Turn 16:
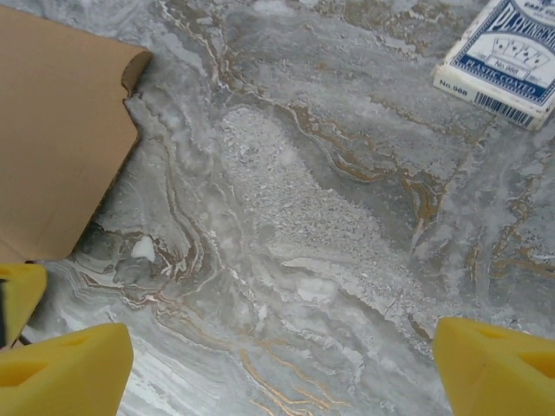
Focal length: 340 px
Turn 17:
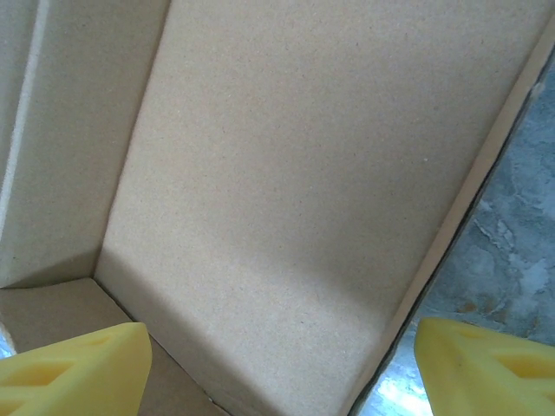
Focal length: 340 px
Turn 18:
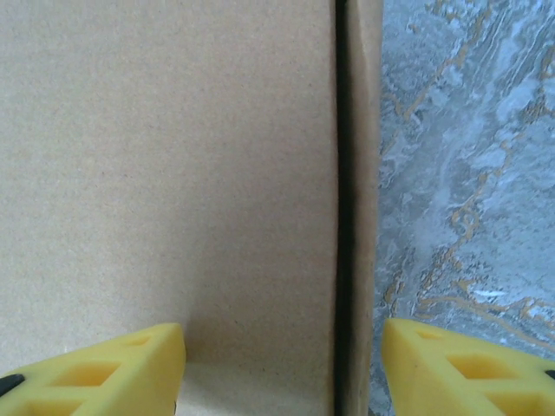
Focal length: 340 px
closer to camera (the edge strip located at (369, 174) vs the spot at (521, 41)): edge strip located at (369, 174)
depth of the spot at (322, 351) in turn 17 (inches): 5.0
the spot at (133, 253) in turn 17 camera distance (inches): 7.4
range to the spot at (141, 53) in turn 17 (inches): 6.8
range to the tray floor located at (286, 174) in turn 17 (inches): 5.4
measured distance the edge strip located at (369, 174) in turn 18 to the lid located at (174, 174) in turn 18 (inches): 2.2
